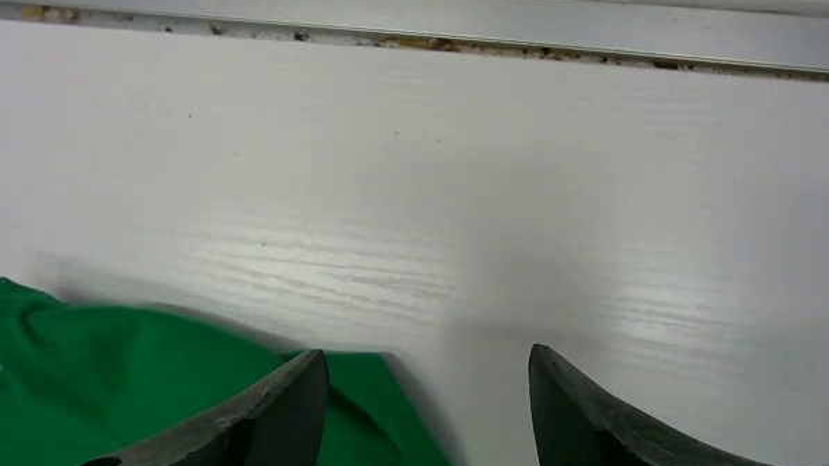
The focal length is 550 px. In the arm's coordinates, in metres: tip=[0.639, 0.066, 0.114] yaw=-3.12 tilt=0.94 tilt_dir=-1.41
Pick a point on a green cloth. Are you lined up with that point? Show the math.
Green cloth: at (97, 380)
Spot straight below the gripper: (470, 344)
Offset right in the image ≈ -0.163 m
Offset up in the image ≈ -0.014 m
Image right, in the arm's axes = (cos(yaw), sin(yaw)) = (cos(-3.12), sin(-3.12)) = (-1.000, -0.022)
Image up, in the arm's axes = (-sin(yaw), cos(yaw)) = (0.022, -1.000)
Move = offset right × image right + offset up × image up = -0.163 × (-1.000, -0.022) + (-0.014) × (0.022, -1.000) = (0.163, 0.018) m
Goal = tip + move = (0.639, 0.066) + (0.163, 0.018) = (0.802, 0.084) m
Length of the move = √(0.163² + 0.018²) = 0.164 m
Lined up (within 0.02 m)? 0.164 ≥ 0.02, so no
